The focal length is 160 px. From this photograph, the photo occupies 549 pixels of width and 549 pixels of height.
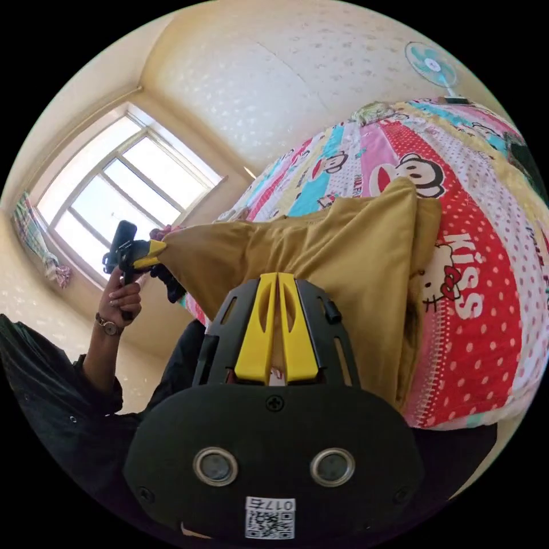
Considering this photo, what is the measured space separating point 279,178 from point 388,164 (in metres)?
0.686

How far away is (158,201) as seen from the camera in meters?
1.404

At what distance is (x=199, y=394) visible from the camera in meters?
0.044

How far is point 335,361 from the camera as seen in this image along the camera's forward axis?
0.205ft

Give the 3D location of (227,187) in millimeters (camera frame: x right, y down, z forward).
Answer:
(-585, -1143, 1722)

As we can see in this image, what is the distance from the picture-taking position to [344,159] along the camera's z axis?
0.451 meters

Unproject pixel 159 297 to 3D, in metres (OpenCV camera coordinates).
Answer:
(-1.152, 0.167, 1.348)

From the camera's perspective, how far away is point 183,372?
367mm

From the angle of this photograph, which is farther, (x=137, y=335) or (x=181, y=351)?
(x=137, y=335)

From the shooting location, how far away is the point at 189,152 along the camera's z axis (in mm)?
1424

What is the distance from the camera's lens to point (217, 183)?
171.7 cm

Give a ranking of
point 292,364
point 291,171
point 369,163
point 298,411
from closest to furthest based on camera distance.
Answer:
point 298,411 → point 292,364 → point 369,163 → point 291,171

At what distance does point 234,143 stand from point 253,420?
221.1cm

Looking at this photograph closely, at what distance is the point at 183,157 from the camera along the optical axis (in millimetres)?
1471

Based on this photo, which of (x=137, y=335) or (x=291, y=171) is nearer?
(x=291, y=171)

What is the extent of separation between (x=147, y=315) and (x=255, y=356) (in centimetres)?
176.6

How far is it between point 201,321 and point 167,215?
1.656 meters
